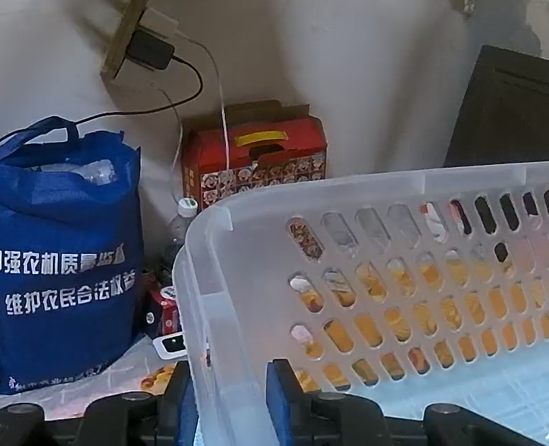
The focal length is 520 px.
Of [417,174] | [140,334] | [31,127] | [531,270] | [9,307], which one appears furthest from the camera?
[140,334]

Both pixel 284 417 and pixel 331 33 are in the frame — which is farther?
pixel 331 33

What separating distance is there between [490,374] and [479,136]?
965 mm

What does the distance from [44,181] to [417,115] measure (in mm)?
825

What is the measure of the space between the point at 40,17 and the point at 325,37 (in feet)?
1.675

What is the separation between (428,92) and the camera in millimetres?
1119

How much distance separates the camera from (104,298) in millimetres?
681

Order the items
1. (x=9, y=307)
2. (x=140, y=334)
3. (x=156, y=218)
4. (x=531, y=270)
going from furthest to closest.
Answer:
1. (x=156, y=218)
2. (x=140, y=334)
3. (x=9, y=307)
4. (x=531, y=270)

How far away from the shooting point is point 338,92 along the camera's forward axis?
0.984m

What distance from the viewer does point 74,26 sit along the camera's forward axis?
0.669 meters

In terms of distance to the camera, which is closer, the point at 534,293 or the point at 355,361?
the point at 355,361

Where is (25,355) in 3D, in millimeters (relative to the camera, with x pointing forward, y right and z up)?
(645, -344, -182)

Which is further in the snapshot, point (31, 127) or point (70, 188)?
point (31, 127)

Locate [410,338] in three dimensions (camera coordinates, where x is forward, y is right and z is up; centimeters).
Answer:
(24.9, 6.9, -5.7)

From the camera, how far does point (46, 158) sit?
0.664 m

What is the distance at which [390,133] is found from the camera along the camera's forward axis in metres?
1.103

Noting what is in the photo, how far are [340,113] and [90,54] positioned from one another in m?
0.502

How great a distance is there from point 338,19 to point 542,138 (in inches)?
19.43

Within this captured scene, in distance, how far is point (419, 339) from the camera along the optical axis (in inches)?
9.85

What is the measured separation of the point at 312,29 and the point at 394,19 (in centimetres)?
21.1

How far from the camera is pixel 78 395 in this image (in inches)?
26.74

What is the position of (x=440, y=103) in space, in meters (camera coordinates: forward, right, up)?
(1.155, 0.392, 0.282)

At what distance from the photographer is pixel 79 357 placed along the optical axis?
0.687 m
